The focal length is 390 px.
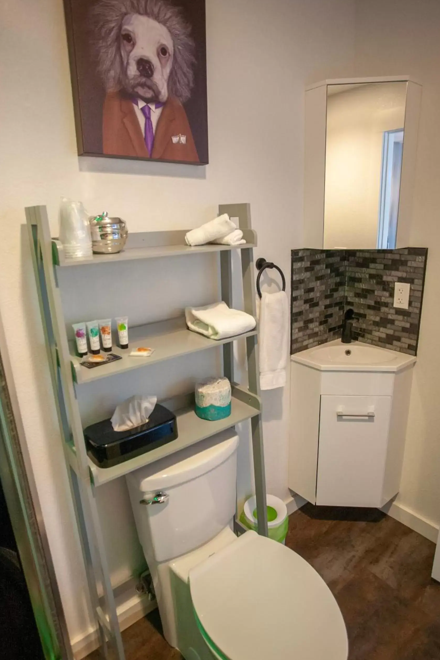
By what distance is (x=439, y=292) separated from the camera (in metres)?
1.68

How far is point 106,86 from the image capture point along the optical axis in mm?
1094

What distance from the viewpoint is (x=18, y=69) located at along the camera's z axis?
1.01 meters

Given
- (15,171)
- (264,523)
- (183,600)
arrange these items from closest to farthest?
1. (15,171)
2. (183,600)
3. (264,523)

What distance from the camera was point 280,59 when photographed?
152cm

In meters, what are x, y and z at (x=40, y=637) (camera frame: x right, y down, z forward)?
(-0.53, 0.91, 1.21)

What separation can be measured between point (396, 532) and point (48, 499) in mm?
1662

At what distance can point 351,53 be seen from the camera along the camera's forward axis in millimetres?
1779

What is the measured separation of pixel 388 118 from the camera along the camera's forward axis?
5.01 ft

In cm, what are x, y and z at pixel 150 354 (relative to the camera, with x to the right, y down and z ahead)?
(-20, 7, 115)

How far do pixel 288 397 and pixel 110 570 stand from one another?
1.04 m

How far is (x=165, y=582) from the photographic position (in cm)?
139

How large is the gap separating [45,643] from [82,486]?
517 mm

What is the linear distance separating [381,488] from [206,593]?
1.06 meters

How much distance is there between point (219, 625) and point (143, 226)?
121 centimetres

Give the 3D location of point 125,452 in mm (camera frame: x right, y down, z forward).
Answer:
(-280, 364, 1185)

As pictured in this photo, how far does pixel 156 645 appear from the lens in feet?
5.02

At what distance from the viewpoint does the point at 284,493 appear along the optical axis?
82.0 inches

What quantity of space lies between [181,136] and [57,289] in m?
0.67

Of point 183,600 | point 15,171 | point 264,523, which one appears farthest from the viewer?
point 264,523

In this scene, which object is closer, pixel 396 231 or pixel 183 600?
pixel 183 600

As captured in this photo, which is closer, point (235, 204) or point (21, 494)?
point (21, 494)

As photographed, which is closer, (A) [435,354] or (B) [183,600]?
(B) [183,600]
